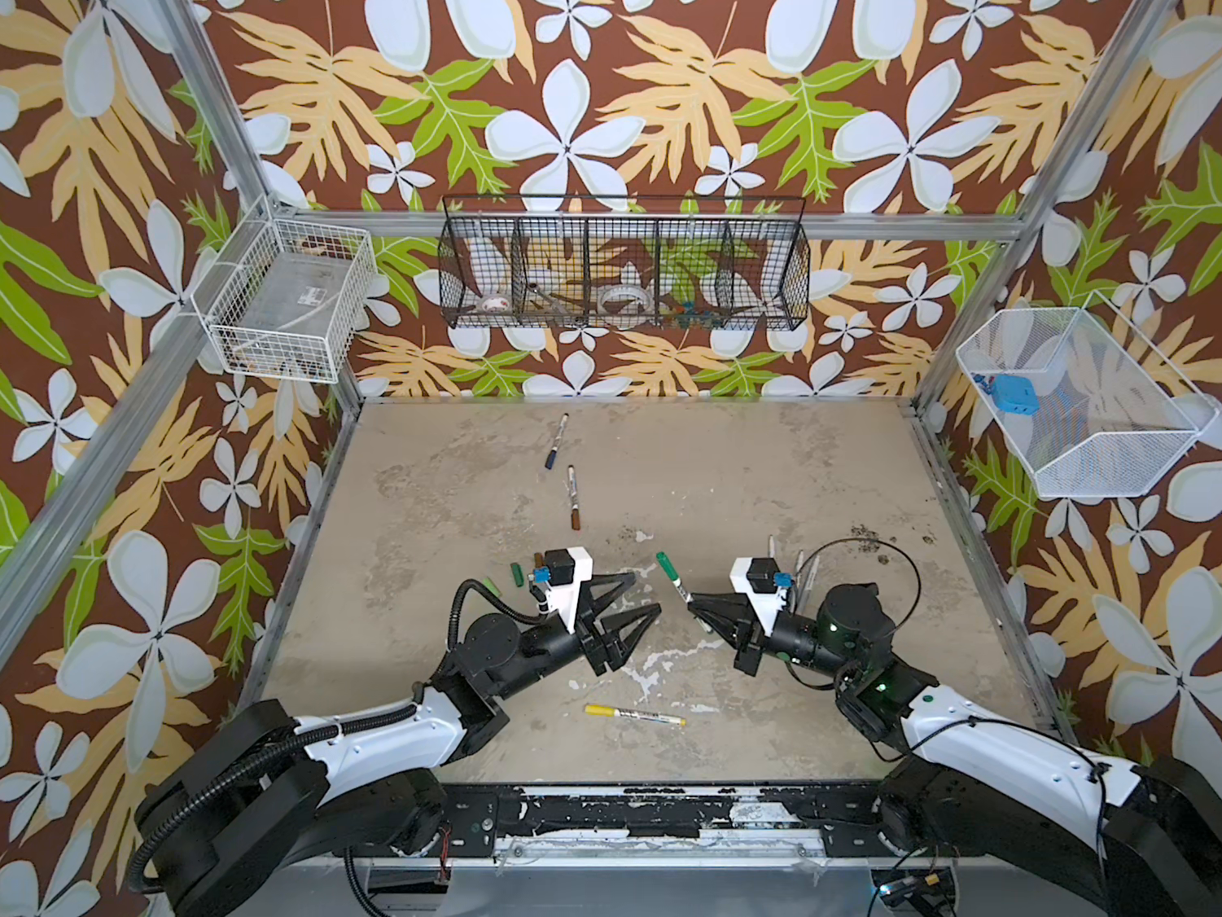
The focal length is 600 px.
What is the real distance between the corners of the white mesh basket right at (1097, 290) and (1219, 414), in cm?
24.7
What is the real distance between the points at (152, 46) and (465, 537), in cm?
76.7
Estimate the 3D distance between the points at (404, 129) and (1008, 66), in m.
0.82
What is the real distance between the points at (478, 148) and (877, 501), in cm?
88.1
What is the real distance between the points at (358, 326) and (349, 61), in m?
0.46
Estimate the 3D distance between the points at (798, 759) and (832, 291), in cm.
76.5
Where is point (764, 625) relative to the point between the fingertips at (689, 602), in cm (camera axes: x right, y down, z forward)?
7.4, 0.8, -7.8
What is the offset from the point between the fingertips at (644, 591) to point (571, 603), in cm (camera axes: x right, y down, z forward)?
-8.5, -0.3, -7.0
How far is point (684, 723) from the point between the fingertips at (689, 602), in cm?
20.2
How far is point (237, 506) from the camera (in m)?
0.88
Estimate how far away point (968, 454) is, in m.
1.12
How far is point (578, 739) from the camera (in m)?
0.83
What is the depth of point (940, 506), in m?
1.08
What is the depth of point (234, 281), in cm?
81.6
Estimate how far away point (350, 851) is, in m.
0.73
